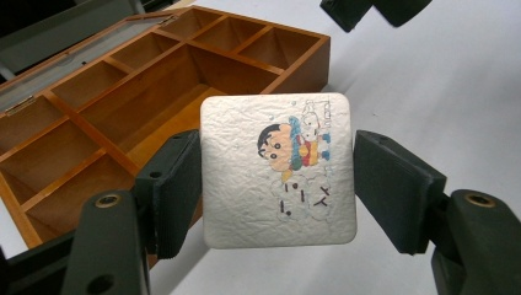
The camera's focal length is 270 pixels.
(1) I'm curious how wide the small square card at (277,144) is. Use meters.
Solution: 0.052 meters
